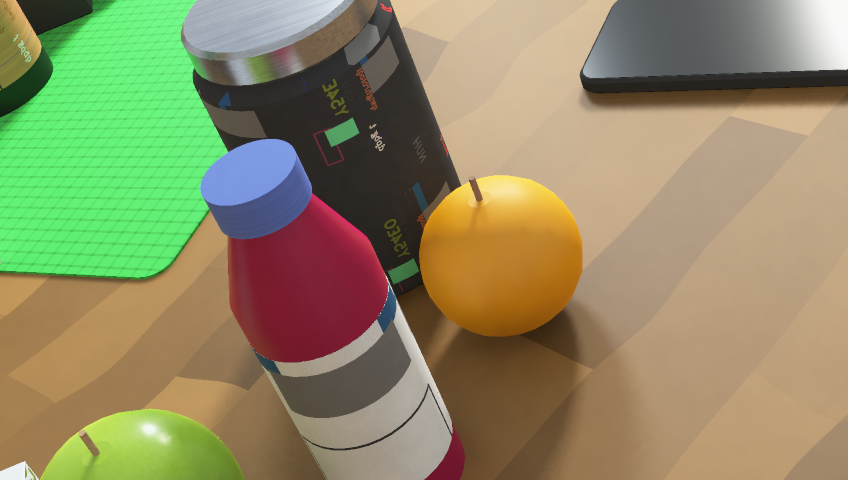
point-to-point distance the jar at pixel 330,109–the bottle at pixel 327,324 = 0.11 m
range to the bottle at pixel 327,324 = 0.40 m
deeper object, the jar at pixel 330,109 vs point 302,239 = the jar at pixel 330,109
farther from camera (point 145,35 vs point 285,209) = point 145,35
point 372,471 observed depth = 0.44 m
